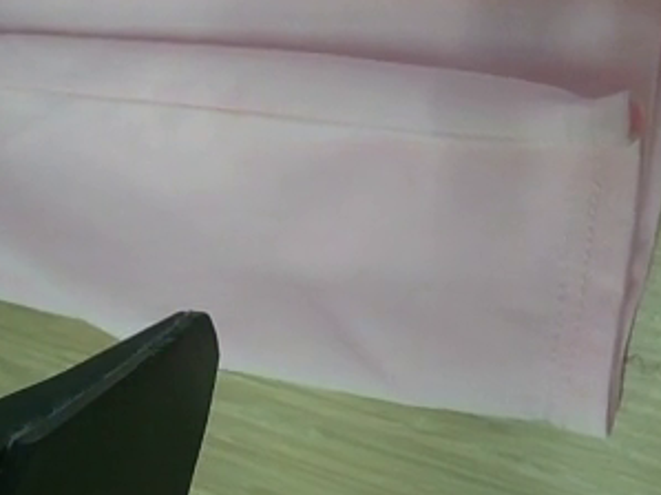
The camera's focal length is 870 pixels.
<question>Determine whether pixel <507, 104> is located at a distance greater than 180 mm from the camera.</question>
<answer>yes</answer>
<question>Determine whether pixel <365, 319> is located at a distance greater than 200 mm from the camera.</question>
<answer>yes</answer>
<question>Determine whether pixel <102, 34> is located at a distance greater than 200 mm from the camera.</question>
<answer>yes</answer>
<question>Determine whether pixel <659, 487> is located at a distance greater than 100 mm from the camera.</question>
<answer>yes</answer>
